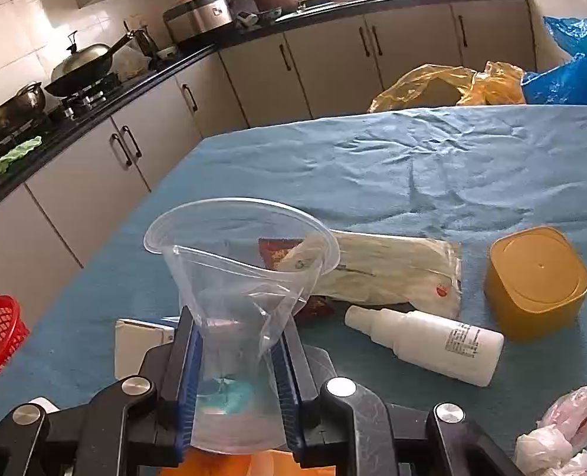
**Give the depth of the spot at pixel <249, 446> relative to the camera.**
From the lens, the spot at pixel <249, 446> is about 4 inches away.

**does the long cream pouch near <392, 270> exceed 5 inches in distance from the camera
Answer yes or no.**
yes

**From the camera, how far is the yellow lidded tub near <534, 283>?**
Seen from the camera, the yellow lidded tub near <534, 283> lies at a depth of 7 inches.

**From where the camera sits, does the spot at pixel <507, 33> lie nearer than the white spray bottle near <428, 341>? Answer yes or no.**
no

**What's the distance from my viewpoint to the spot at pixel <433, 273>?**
In this image, the depth of the spot at pixel <433, 273> is roughly 9 inches.

